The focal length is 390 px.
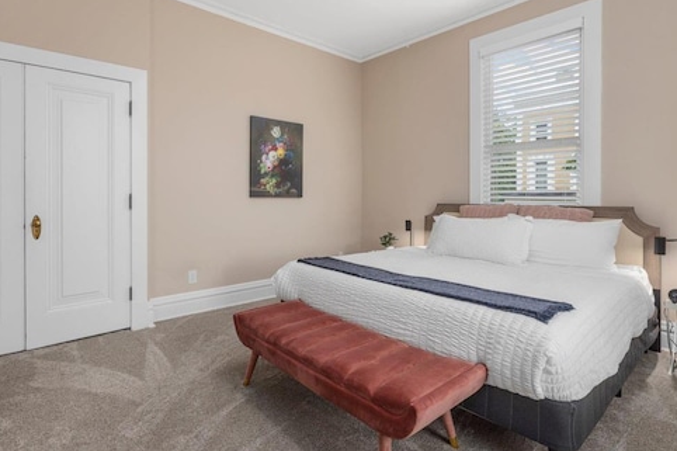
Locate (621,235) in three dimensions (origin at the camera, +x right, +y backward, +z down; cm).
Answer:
(209, -305, 6)

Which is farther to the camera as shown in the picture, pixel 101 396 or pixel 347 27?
pixel 347 27

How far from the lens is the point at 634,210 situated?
10.0 ft

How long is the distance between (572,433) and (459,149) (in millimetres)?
3005

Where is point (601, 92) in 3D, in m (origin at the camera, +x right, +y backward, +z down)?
(2.08, -3.16, -1.07)

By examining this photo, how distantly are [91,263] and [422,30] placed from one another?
13.0ft

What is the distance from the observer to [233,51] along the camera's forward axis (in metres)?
3.73

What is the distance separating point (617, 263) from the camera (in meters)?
3.10

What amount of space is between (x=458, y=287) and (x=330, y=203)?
9.30 feet

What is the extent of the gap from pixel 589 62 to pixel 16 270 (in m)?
4.62

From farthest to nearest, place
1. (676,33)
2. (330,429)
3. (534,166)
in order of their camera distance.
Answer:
(534,166) > (676,33) > (330,429)

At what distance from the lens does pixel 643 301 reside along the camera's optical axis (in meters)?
2.41

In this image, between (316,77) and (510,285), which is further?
(316,77)

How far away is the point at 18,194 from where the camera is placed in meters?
2.53

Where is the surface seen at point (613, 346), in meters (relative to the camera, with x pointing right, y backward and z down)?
(1.24, -1.90, 0.54)

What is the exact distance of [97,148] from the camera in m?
2.86

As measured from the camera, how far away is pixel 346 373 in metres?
1.59

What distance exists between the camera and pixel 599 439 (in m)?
1.89

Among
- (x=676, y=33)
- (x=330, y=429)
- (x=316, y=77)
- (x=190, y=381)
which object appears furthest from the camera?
(x=316, y=77)

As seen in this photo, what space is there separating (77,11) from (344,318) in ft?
9.77

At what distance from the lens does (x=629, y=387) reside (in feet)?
7.91

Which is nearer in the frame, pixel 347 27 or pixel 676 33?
pixel 676 33

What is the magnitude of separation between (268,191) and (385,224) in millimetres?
1576
